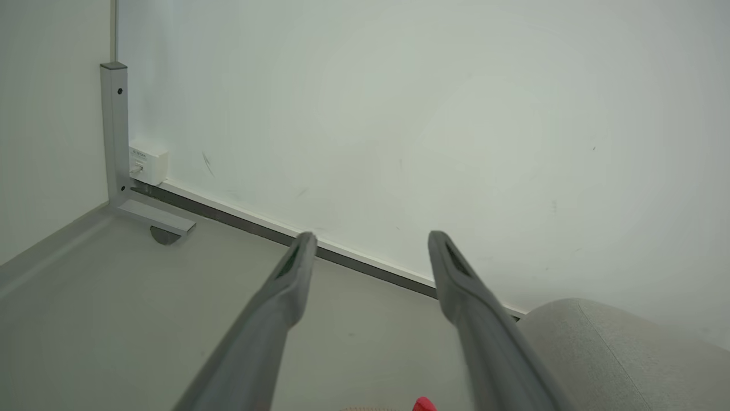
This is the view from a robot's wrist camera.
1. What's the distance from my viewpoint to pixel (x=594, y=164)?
Seen from the camera, pixel (x=594, y=164) lies at a depth of 0.664 m.
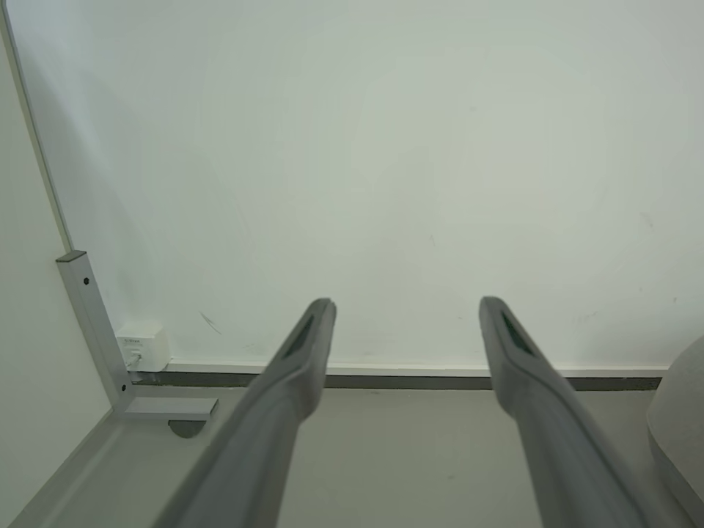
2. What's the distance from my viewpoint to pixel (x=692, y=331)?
Seen from the camera, pixel (x=692, y=331) lies at a depth of 0.712 m.
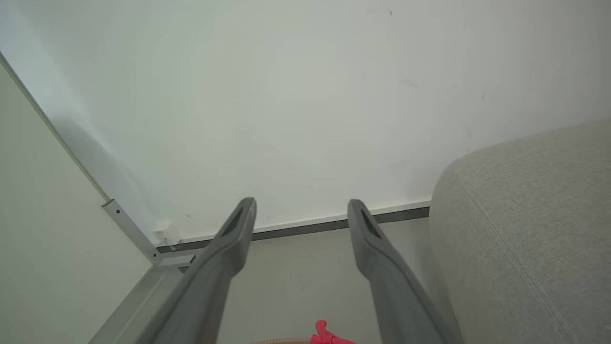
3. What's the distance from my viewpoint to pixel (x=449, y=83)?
Seen from the camera, pixel (x=449, y=83) lies at a depth of 0.552 m.
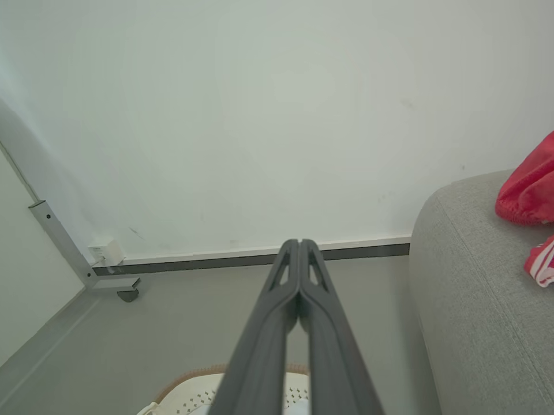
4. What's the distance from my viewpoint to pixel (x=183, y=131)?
Seen from the camera, pixel (x=183, y=131) lies at a depth of 0.789 m.
